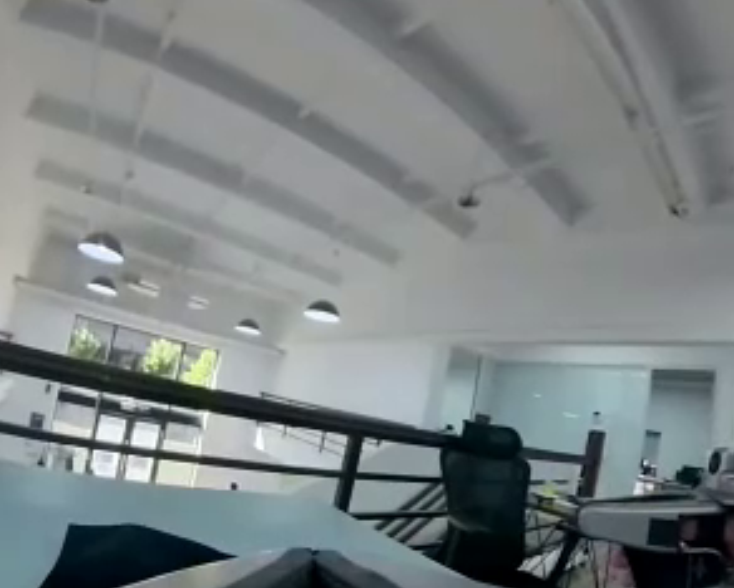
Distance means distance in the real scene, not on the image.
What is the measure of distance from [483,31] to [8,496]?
11.366ft

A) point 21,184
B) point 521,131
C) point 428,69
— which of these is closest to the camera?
point 428,69

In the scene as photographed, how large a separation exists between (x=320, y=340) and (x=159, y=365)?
304.2 centimetres

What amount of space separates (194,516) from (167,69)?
3.806 meters

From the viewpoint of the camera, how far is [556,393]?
18.192ft

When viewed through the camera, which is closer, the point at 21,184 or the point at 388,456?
the point at 388,456

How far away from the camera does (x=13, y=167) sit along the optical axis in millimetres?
4266

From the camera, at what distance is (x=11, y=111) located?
11.040ft

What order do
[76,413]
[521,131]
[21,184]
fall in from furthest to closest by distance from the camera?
[76,413] > [21,184] > [521,131]

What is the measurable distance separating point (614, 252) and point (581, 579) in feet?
11.202

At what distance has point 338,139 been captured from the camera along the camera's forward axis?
415.1cm

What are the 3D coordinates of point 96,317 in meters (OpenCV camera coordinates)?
(-4.664, 0.272, 5.584)

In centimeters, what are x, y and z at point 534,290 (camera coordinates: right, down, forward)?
(210.1, -8.6, 471.7)

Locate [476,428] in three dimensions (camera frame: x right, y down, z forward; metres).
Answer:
(0.581, 0.679, 1.870)

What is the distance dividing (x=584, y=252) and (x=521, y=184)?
1.139 m

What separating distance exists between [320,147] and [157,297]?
426.6cm

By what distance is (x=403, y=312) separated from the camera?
607.4 centimetres

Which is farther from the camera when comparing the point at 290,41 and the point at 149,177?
the point at 149,177

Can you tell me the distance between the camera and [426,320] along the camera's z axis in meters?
5.717

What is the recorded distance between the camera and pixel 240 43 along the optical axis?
9.868ft

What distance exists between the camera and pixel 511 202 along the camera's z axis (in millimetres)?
4607

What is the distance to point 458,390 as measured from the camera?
594.6 cm

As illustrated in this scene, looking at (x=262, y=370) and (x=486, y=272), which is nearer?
(x=486, y=272)
